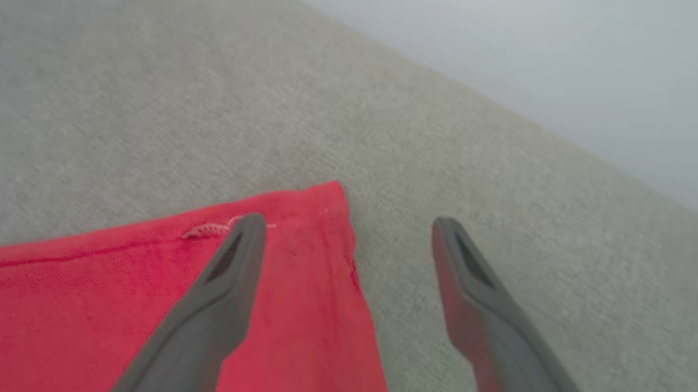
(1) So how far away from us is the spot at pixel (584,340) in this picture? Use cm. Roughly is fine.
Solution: ~20 cm.
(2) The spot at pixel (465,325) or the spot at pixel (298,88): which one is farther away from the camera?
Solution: The spot at pixel (298,88).
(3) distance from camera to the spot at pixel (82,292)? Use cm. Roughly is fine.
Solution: ~19 cm.
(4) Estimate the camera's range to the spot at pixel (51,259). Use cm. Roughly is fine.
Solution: ~19 cm.
